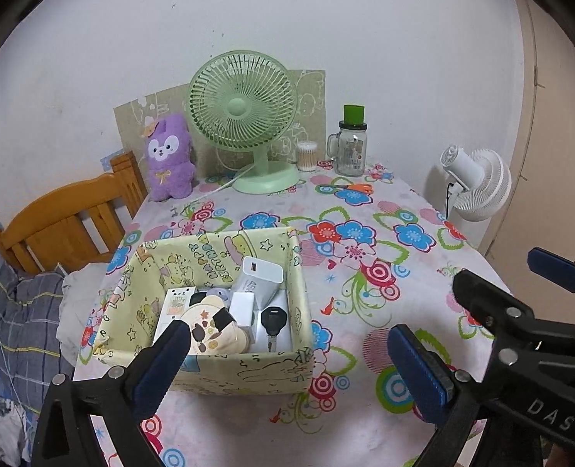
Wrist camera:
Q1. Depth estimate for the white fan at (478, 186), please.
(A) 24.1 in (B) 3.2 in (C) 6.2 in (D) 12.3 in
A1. A

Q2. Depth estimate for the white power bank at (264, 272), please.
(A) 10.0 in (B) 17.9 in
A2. A

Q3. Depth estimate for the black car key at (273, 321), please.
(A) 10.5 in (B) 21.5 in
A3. A

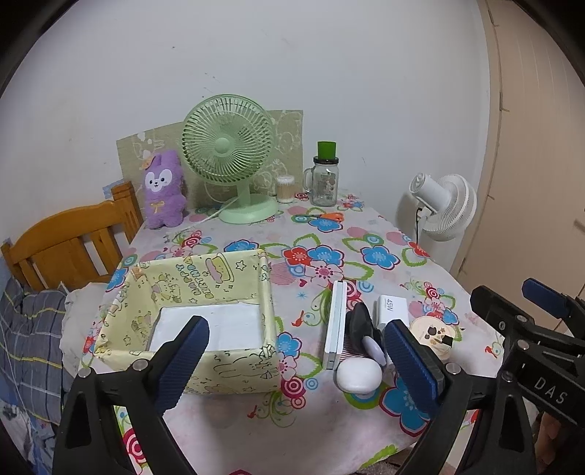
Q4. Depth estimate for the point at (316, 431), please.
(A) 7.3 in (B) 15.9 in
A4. A

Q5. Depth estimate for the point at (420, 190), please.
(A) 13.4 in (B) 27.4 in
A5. B

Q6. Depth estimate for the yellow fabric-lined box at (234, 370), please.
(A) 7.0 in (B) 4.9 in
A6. A

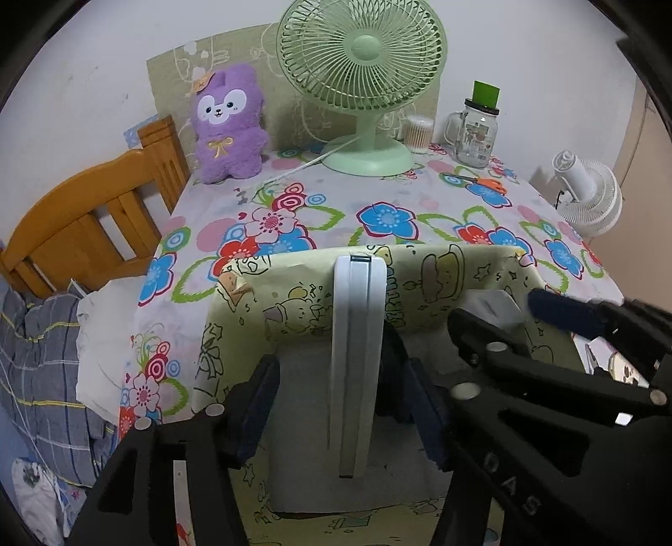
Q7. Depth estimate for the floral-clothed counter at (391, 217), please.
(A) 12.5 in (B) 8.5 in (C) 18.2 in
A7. A

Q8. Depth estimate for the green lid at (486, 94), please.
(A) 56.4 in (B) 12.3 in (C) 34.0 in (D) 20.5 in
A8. B

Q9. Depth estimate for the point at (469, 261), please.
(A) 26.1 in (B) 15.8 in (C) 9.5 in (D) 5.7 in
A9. D

